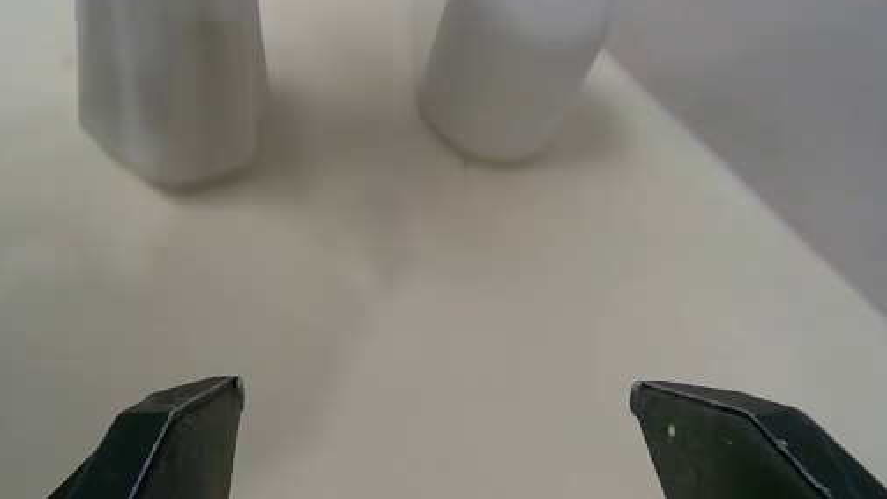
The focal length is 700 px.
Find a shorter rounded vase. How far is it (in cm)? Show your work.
Location: (515, 41)
Opposite edges: (446, 6), (587, 71)
Size in pixels = sqrt((587 - 446)^2 + (71 - 6)^2) = 155 px
Actual size ≈ 7.1 cm
Distance = focal length * actual size / size in pixels = 700 * 7.1 / 155 = 32.1 cm
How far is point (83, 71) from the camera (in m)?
0.275
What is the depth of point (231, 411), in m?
0.099
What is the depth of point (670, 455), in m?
0.095
